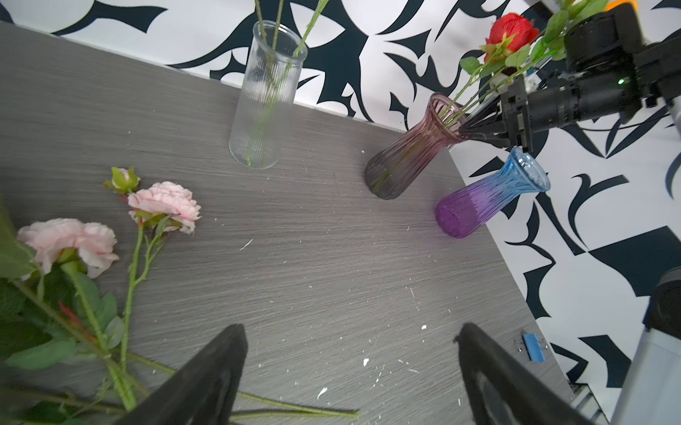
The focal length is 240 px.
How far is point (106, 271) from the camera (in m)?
0.266
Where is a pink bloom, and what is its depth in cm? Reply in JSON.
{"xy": [166, 198], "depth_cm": 27.8}
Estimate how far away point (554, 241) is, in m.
0.633
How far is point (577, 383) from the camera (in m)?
0.583
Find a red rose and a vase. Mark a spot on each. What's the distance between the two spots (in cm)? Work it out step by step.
Red rose: at (511, 24), depth: about 40.4 cm
Vase: at (261, 126), depth: about 35.9 cm
Offset across the image: about 44.6 cm
Depth offset = 40.4 - 35.9 = 4.5 cm
Straight-line distance = sqrt(offset across the image^2 + depth offset^2) = sqrt(44.6^2 + 4.5^2) = 44.8 cm
